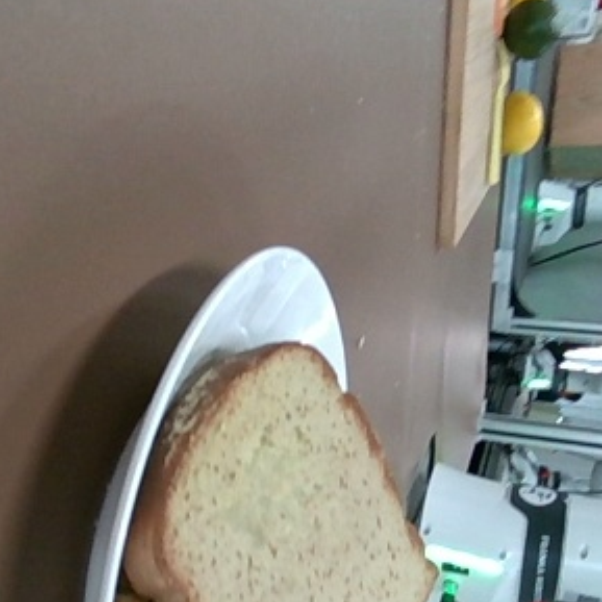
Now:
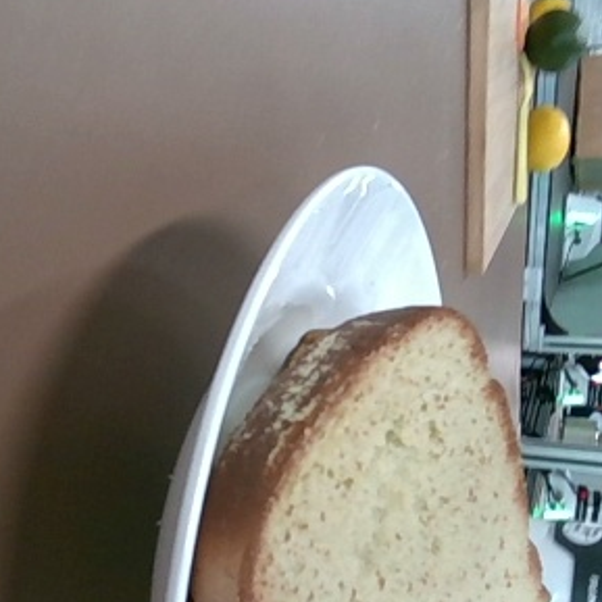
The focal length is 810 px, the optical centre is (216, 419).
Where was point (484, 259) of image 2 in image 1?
[455, 235]
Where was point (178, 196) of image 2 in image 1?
[189, 150]
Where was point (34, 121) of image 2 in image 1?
[81, 77]
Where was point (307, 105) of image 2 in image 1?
[299, 77]
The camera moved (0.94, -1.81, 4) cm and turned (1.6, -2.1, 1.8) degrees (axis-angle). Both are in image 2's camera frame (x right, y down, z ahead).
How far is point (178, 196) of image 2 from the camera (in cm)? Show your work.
Match in image 1: (189, 150)
Lens distortion: small
Without the rotation = (189, 150) rotated by (-1.6, 2.1, -1.8) degrees = (211, 176)
Shift in x = 211 - 178 = 33 px
Pixels from centre = 211 - 216 = -5 px
Depth = (focal length * move right - pixels from centre * move ahead) / shift = (810 * 0.94 - (-5) * 4) / 33 = (761.4 - (-20)) / 33 = 781.4 / 33 = 23.7 cm
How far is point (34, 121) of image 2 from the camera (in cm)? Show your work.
Match in image 1: (81, 77)
Lens distortion: small
Without the rotation = (81, 77) rotated by (-1.6, 2.1, -1.8) degrees = (103, 109)
Shift in x = 103 - 34 = 69 px
Pixels from centre = 103 - 216 = -113 px
Depth = (focal length * move right - pixels from centre * move ahead) / shift = (810 * 0.94 - (-113) * 4) / 69 = (761.4 - (-452)) / 69 = 1213.4 / 69 = 17.6 cm
